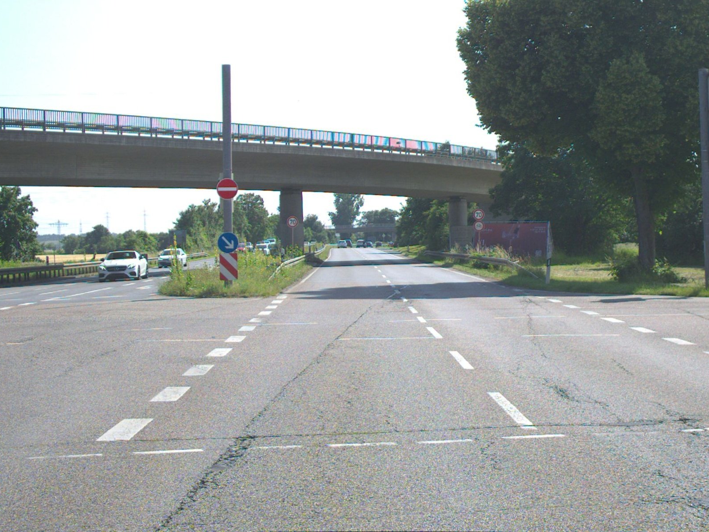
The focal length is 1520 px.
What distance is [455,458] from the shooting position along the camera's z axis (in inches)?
426

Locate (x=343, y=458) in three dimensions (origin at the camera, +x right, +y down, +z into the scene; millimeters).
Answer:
(-77, 1346, 10687)

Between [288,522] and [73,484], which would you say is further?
[73,484]

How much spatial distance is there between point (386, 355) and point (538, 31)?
109 feet

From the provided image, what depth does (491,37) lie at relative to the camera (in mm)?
52314

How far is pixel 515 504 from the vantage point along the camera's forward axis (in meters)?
8.82

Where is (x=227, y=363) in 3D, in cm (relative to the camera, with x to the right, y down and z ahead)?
(-160, 122, 1912)

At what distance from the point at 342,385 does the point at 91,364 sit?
4.26 m

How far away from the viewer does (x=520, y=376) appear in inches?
674

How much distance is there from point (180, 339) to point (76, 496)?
1463cm

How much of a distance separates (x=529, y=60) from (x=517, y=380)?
36.9m

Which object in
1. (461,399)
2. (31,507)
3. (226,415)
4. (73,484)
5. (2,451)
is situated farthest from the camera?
(461,399)

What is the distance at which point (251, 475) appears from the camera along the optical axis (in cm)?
979

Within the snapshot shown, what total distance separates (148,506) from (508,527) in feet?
6.96

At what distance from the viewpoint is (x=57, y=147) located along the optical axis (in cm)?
7364

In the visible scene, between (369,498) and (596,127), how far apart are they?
4564cm

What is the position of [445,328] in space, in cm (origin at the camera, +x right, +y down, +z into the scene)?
(159, 109, 2648)

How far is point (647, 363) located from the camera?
741 inches

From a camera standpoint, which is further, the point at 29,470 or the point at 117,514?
the point at 29,470

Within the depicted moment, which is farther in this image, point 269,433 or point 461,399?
point 461,399

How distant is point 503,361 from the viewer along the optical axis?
1929 cm

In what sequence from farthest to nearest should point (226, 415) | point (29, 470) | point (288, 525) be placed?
point (226, 415), point (29, 470), point (288, 525)

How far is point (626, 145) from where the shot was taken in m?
50.5
